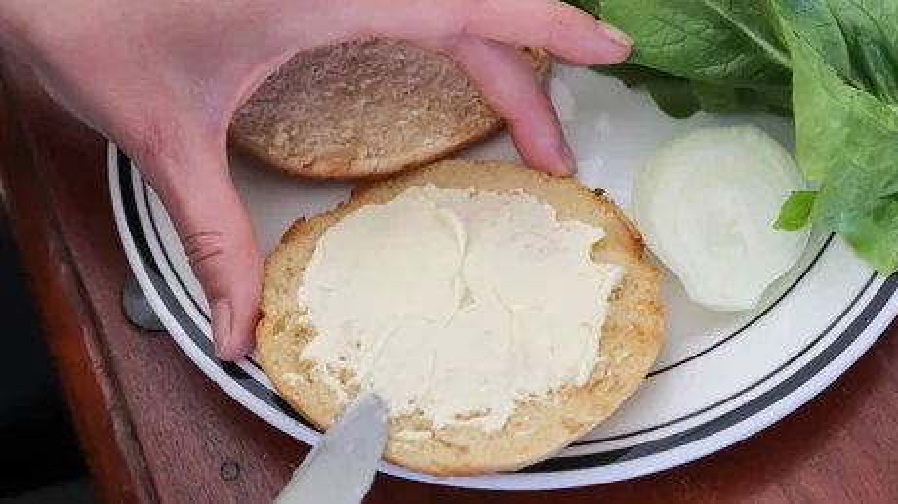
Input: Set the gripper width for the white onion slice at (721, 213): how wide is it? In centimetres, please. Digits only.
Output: 5.2
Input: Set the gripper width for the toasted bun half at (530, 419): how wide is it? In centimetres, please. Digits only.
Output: 10.6
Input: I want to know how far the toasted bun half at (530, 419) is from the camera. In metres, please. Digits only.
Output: 0.423
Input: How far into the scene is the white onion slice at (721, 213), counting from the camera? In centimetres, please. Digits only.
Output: 46.8
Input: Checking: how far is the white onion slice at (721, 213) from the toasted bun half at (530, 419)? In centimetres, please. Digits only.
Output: 8.4
